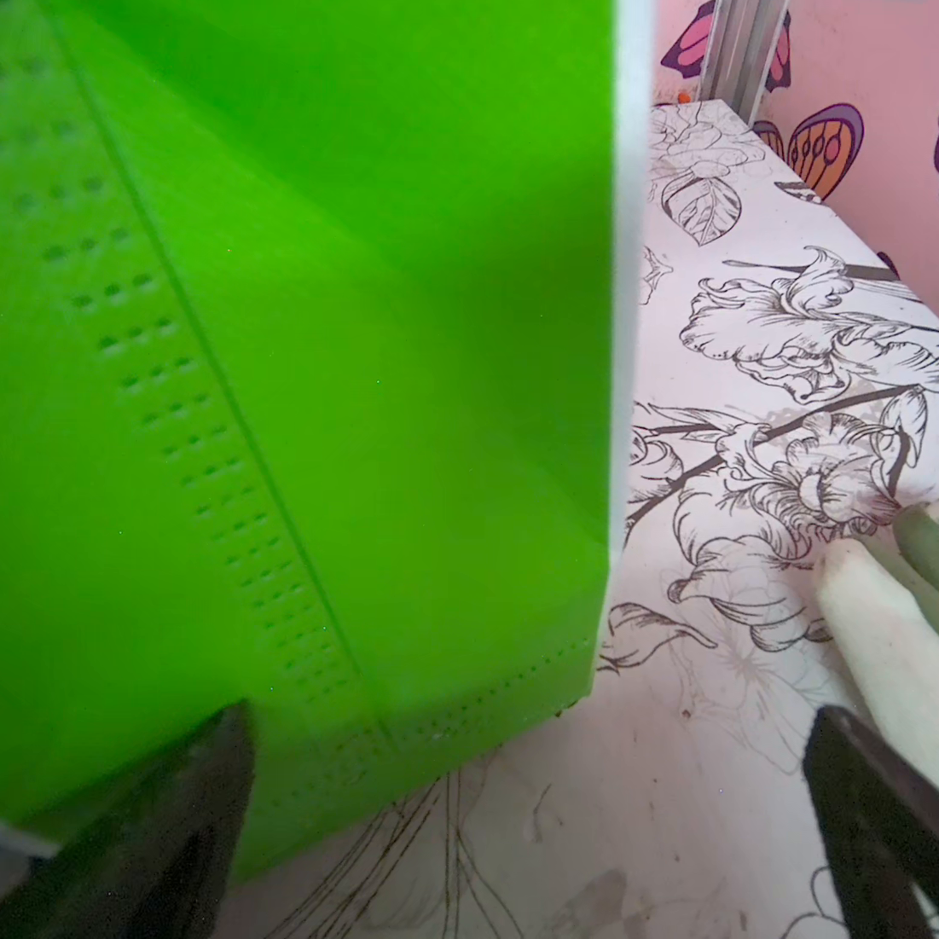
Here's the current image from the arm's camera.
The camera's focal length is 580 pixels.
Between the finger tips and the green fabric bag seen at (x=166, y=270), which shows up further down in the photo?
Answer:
In the photo, the finger tips appear further down.
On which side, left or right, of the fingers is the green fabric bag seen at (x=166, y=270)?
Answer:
Pretty sure it's left.
